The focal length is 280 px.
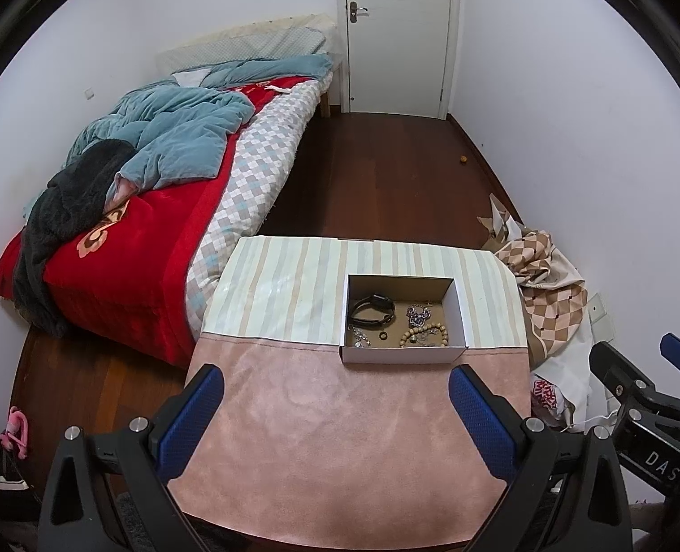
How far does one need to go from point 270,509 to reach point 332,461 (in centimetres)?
11.9

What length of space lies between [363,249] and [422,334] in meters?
0.205

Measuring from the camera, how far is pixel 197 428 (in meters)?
0.078

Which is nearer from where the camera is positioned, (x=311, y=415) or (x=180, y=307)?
(x=311, y=415)

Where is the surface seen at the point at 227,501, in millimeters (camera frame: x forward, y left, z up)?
(269, 160, -321)

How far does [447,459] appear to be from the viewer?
0.308 metres

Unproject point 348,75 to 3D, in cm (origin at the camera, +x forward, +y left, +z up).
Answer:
(180.3, -7.7, 162.9)

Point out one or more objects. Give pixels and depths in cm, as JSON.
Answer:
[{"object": "table", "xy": [333, 452], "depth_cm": 32.4}, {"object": "jewelry box", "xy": [402, 354], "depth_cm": 36.5}]

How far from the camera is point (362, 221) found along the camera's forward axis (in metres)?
1.233

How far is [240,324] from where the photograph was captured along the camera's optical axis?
1.462 feet

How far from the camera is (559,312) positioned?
669 mm

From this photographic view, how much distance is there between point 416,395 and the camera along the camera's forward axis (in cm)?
37.1

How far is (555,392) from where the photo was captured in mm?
556

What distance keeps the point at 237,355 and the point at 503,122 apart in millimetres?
1661

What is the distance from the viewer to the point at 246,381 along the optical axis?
38.6 centimetres

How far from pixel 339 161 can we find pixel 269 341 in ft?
4.571

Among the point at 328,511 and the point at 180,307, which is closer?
the point at 328,511

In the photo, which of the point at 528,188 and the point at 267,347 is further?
the point at 528,188
